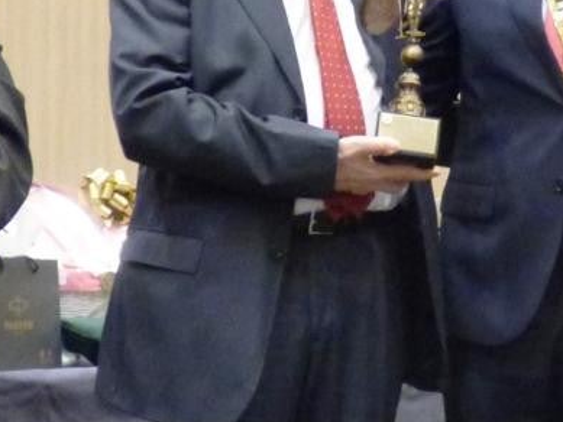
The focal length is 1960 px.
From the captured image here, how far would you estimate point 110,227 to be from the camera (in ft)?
13.0

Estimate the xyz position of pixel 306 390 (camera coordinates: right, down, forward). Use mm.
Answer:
(34, 244, 2674)

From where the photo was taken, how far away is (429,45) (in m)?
2.93

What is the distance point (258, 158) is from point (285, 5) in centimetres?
30

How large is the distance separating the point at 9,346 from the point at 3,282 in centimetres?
11

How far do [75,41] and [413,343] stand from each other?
8.38 feet

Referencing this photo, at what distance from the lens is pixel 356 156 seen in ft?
8.47

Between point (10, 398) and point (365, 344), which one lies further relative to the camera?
point (10, 398)

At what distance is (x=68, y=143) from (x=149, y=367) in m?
2.55

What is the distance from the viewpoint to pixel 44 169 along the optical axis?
201 inches

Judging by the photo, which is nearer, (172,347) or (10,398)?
(172,347)

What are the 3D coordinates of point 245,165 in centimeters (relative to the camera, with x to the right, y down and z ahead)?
(-5, -6, 258)

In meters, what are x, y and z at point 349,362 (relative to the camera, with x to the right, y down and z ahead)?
(0.09, 0.21, 2.67)

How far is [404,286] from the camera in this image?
2792mm

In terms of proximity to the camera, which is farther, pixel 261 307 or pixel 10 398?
pixel 10 398

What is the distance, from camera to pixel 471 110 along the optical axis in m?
2.91

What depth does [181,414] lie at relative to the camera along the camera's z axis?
2631mm

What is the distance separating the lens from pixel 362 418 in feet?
8.77

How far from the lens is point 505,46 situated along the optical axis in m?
2.87

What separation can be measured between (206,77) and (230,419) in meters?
0.47

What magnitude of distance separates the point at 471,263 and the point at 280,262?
33 cm
